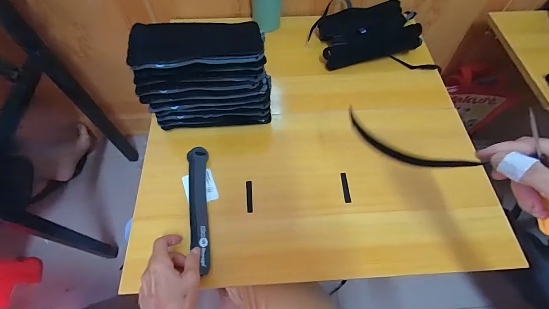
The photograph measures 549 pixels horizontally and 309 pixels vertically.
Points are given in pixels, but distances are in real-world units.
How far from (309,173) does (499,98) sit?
0.836 meters

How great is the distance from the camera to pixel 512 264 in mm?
414

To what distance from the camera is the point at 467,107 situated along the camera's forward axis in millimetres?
946

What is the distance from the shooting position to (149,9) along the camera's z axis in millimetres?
647

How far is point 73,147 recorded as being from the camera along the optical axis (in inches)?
39.19

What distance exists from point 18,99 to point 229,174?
493mm

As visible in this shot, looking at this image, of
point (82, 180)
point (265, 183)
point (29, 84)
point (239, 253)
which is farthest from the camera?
point (82, 180)

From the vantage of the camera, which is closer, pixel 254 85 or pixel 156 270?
pixel 156 270

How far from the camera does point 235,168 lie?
0.484m

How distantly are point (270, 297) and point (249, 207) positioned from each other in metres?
0.137

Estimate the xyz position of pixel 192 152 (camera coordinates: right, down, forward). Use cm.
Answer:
(-13.7, -0.3, 46.2)

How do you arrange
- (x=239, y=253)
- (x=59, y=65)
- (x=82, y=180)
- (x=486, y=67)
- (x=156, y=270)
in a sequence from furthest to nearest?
(x=82, y=180), (x=486, y=67), (x=59, y=65), (x=239, y=253), (x=156, y=270)

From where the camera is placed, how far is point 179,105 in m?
0.469

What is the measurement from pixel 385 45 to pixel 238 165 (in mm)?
433

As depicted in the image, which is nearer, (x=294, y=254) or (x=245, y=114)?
(x=294, y=254)

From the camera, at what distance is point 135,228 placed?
428 mm

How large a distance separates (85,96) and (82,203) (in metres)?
0.411

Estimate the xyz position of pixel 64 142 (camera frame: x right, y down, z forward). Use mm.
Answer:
(-724, -42, 956)

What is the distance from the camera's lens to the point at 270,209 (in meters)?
0.450

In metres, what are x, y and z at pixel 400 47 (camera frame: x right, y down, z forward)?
(0.283, -0.239, 0.623)

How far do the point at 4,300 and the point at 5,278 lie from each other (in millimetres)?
58

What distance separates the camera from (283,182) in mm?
475

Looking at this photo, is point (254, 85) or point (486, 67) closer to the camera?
point (254, 85)
